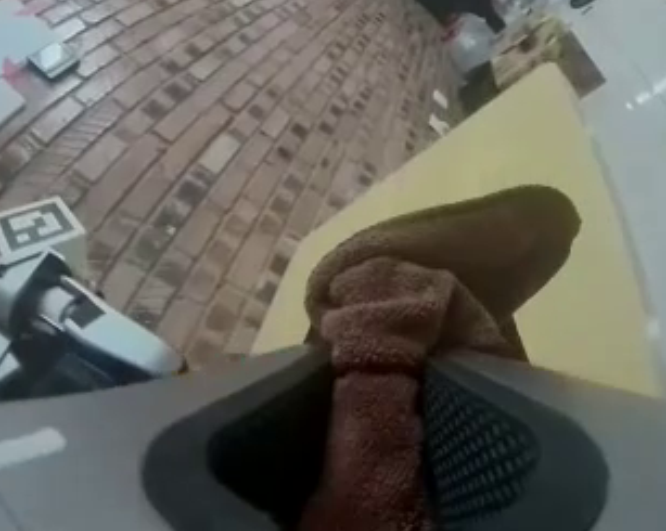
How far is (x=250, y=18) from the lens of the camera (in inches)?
34.23

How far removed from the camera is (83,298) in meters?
0.198

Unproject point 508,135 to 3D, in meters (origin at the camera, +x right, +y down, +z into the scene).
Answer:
(0.169, -0.120, 0.269)

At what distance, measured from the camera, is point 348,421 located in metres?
0.106

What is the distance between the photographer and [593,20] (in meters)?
1.109

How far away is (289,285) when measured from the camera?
637mm

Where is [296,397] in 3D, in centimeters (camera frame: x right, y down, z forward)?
(-1.1, 3.7, 9.3)

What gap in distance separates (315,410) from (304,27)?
1.284 metres

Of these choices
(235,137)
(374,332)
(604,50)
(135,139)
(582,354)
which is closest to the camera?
(374,332)

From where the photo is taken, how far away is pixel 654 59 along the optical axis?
2.455 ft

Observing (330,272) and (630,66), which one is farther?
(630,66)

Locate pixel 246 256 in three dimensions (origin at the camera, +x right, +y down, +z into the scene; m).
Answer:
(-0.180, -0.015, 0.687)

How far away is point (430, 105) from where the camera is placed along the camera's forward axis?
1313mm

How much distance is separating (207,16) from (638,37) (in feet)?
5.765

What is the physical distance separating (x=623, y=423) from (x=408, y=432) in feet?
0.217

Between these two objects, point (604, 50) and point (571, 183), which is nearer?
point (571, 183)

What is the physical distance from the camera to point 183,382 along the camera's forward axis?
0.083 m

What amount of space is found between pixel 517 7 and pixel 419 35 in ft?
2.357

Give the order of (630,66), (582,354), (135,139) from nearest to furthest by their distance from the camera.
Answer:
(582,354) < (135,139) < (630,66)

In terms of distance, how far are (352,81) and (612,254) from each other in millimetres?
1128

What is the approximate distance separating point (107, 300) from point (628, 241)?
67.5 centimetres

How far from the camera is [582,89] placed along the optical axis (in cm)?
101.0
